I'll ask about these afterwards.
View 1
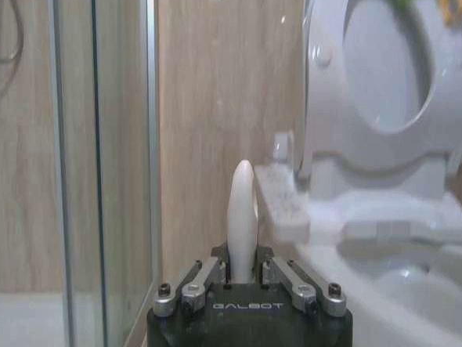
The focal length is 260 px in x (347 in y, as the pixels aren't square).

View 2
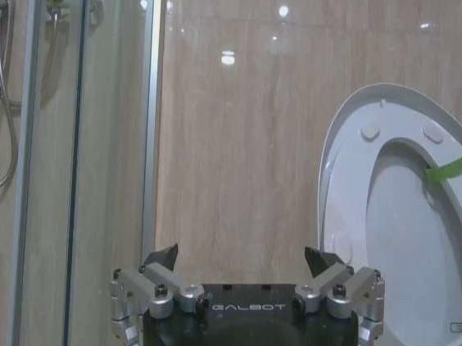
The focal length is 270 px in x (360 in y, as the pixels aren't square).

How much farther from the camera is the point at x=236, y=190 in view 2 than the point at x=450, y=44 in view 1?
274 mm

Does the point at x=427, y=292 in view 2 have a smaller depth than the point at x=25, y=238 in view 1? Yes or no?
Yes

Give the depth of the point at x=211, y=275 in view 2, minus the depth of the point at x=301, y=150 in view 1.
239 mm

